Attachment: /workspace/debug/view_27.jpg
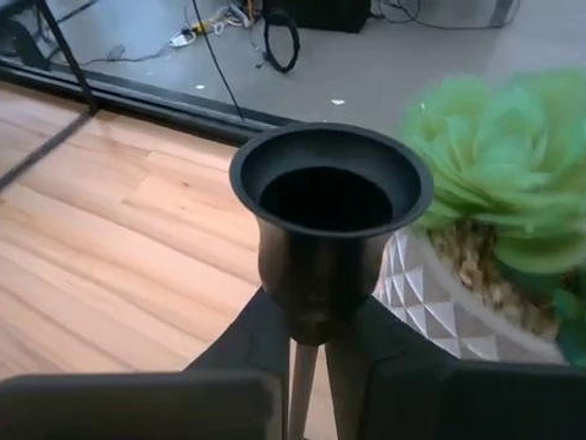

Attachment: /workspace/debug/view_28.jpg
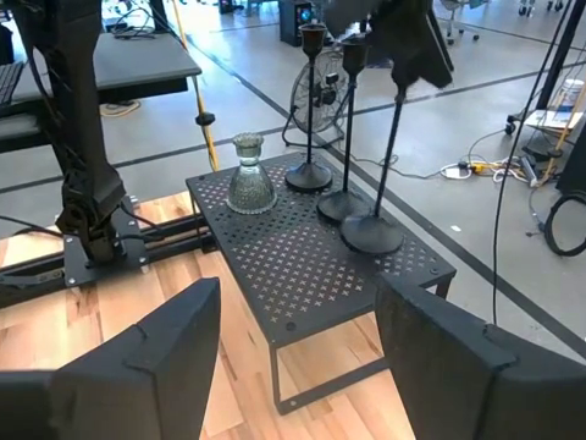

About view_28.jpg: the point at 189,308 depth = 3.1 inches
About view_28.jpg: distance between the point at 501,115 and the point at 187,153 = 94.1 inches
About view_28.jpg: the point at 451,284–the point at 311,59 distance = 59.6 inches
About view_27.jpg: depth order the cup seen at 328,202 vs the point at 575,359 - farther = the point at 575,359
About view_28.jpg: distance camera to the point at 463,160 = 102.8 inches
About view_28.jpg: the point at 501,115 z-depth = 123.9 inches
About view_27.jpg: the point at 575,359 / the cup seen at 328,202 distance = 4.0 inches
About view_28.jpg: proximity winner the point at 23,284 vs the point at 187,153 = the point at 23,284
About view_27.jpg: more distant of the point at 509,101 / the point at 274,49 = the point at 274,49
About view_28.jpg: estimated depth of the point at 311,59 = 18.7 inches
